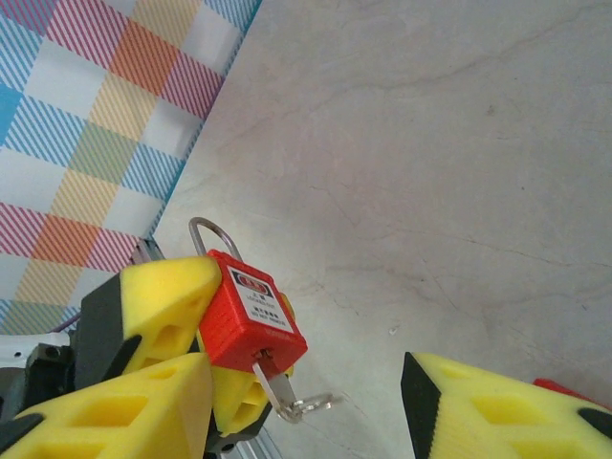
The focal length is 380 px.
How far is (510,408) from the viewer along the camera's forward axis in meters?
0.070

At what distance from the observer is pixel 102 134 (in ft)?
2.057

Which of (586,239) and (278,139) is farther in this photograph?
(278,139)

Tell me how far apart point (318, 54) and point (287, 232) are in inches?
9.18

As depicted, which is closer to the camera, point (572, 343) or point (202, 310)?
point (202, 310)

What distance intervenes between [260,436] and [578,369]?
0.280 metres

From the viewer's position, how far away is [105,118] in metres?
0.620

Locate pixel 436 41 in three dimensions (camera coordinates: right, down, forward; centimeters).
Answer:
(12.5, -17.5, 34.4)

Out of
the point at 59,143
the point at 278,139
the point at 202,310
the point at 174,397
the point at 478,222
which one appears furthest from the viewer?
the point at 59,143

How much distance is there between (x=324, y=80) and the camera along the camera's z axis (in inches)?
17.68

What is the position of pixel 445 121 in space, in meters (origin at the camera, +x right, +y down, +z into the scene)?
(0.121, -0.092, 0.315)

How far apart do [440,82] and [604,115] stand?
0.131 meters

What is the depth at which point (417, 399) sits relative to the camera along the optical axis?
0.082 metres

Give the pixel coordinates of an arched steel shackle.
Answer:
[203,234]

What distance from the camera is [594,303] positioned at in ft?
0.701

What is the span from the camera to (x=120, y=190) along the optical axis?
2.229ft

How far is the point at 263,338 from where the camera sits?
134 mm

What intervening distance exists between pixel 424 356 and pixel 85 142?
68.0 centimetres
